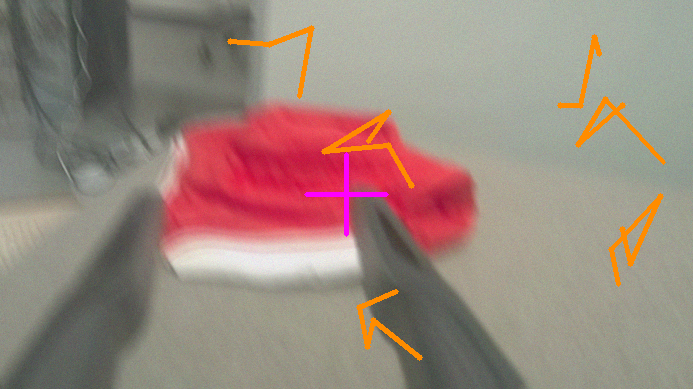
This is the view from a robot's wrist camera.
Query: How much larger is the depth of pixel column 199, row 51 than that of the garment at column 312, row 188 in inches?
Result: 75.7 in
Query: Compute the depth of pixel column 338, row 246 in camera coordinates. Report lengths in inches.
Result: 12.2 in
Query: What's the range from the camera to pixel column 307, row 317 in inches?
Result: 11.1 in
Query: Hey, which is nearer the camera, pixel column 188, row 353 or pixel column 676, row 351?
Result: Pixel column 188, row 353
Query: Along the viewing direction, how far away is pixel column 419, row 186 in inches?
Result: 13.1 in
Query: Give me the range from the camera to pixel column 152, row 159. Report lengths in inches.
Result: 18.8 in
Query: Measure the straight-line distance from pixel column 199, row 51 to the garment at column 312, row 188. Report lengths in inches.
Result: 85.8 in
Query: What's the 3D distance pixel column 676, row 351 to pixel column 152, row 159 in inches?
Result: 17.7 in
